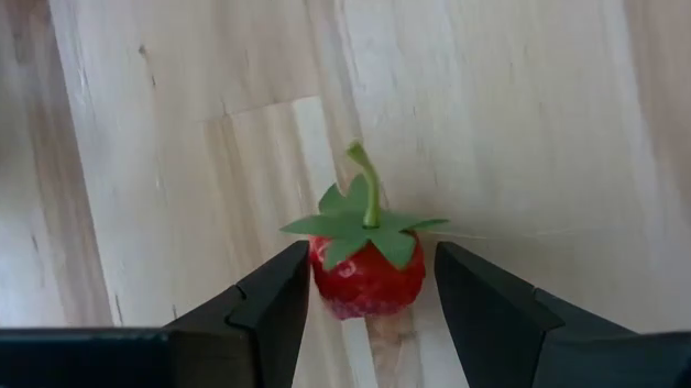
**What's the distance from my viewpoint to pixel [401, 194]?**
12 centimetres

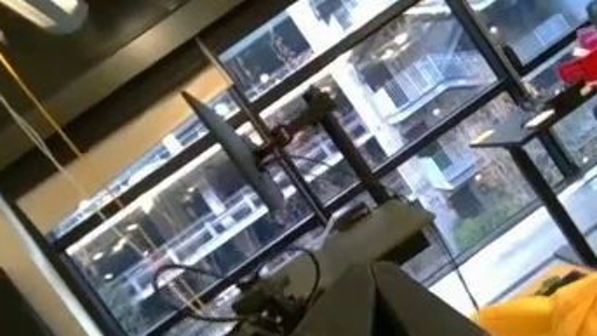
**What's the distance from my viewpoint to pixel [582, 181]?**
384 centimetres

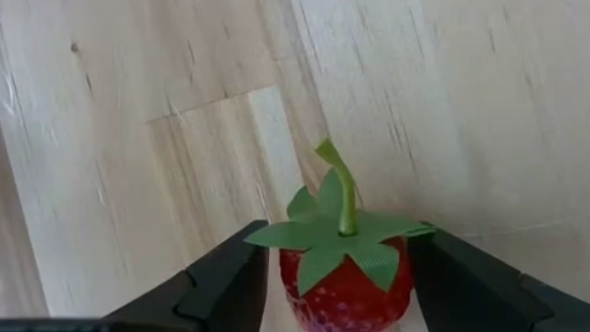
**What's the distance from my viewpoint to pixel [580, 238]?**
10 centimetres

